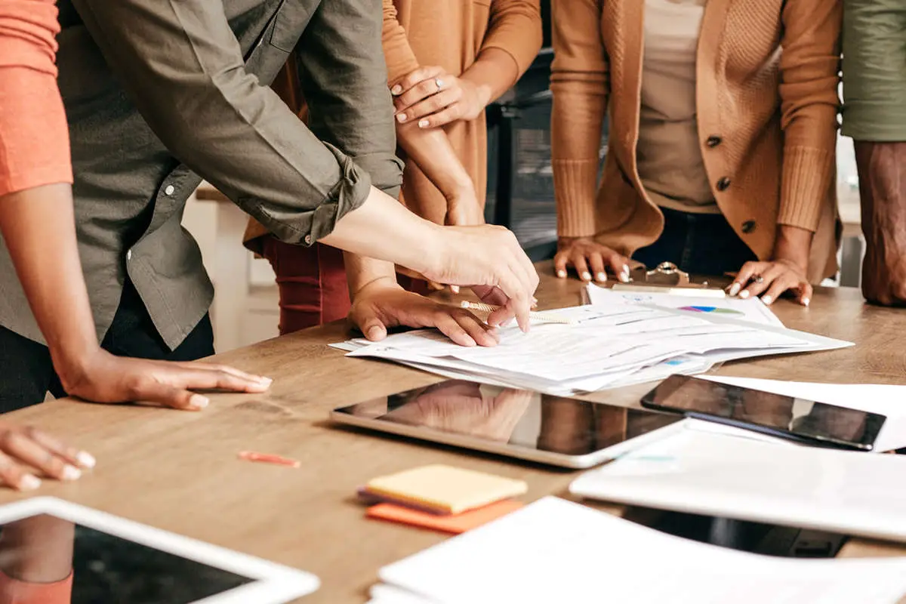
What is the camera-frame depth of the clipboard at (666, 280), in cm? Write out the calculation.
Edges: (612, 286), (726, 294)
True span parallel to the image plane ≈ 18.3 cm
Span in pixels = √((726 - 612)² + (294 - 286)²) = 114 px
Focal length ≈ 1000 px
Distance = focal length × true span / span in pixels = 1000 × 18.3 / 114 = 160.5 cm
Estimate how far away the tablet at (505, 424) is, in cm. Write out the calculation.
Edges: (331, 413), (678, 420)
True span parallel to the image plane ≈ 27.0 cm
Span in pixels = √((678 - 331)² + (420 - 413)²) = 347 px
Distance = focal length × true span / span in pixels = 1000 × 27.0 / 347 = 77.8 cm
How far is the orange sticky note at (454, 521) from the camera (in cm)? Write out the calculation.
Edges: (365, 511), (523, 506)
True span parallel to the image plane ≈ 9.4 cm
Span in pixels = √((523 - 365)² + (511 - 506)²) = 158 px
Distance = focal length × true span / span in pixels = 1000 × 9.4 / 158 = 59.5 cm
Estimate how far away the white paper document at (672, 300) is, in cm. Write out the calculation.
Edges: (584, 289), (773, 313)
True span parallel to the image plane ≈ 27.9 cm
Span in pixels = √((773 - 584)² + (313 - 289)²) = 191 px
Distance = focal length × true span / span in pixels = 1000 × 27.9 / 191 = 146.1 cm
